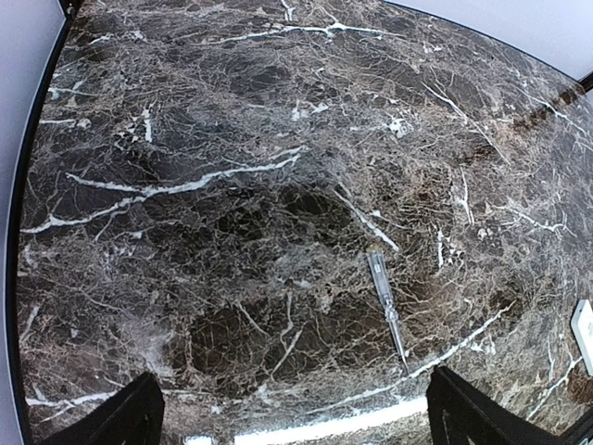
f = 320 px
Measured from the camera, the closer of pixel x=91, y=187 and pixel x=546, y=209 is pixel x=91, y=187.
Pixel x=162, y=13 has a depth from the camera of thirty-two centimetres.
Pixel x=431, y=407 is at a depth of nine centimetres.
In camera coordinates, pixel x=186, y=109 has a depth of twenty-nine centimetres.
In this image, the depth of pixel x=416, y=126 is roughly thirty-four centimetres.
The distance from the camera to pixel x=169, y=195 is twenty-seven centimetres.
